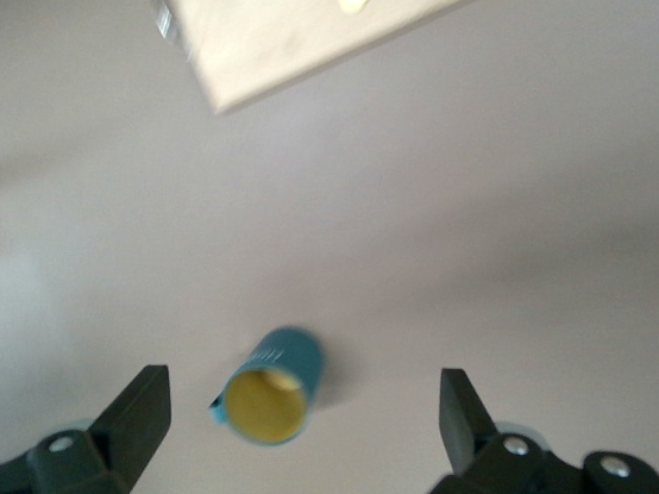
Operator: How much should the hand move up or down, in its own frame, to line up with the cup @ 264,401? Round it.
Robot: 17 cm down.
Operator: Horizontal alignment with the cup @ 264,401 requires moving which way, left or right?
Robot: Left.
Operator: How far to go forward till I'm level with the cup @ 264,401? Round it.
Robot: Roughly 28 cm.
